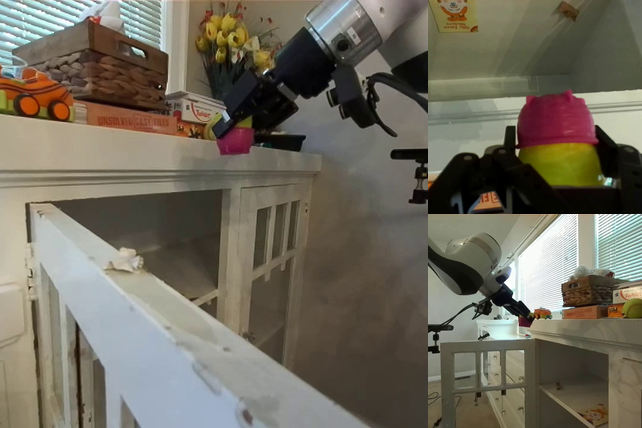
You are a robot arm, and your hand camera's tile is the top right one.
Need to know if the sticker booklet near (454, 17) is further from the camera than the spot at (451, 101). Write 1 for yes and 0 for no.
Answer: 1
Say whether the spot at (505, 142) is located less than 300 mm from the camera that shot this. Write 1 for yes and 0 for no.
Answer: 1
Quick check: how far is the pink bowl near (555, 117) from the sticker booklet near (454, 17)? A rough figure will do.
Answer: 500 mm
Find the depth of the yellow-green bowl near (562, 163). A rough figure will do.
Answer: 128 mm
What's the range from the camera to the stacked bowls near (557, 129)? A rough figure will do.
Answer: 134 mm
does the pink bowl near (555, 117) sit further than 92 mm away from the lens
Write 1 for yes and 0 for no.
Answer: 1
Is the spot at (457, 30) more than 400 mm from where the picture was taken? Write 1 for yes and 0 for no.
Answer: 1
